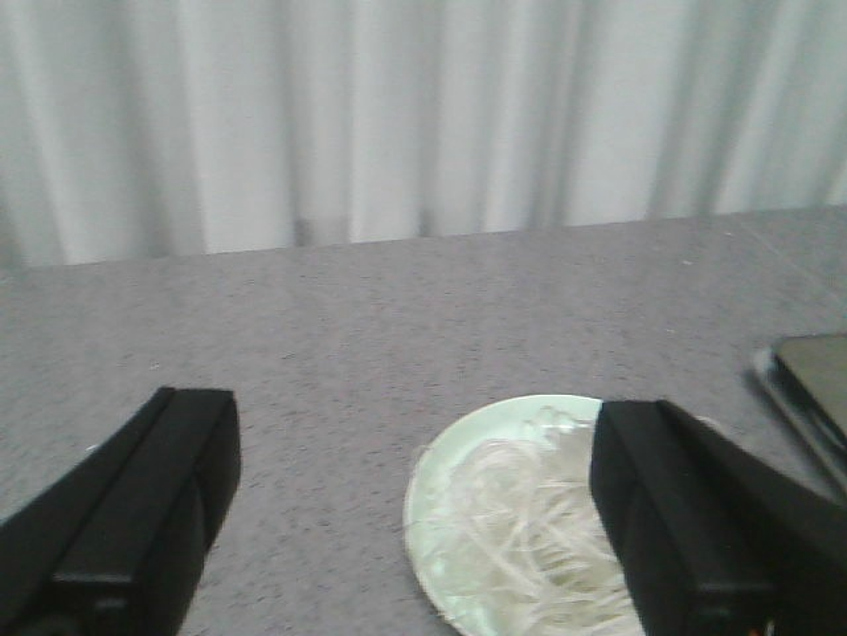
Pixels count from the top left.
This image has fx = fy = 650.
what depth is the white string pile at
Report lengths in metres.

0.303 m

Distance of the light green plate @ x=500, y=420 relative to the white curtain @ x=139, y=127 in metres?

0.444 m

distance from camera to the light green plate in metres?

0.420 m

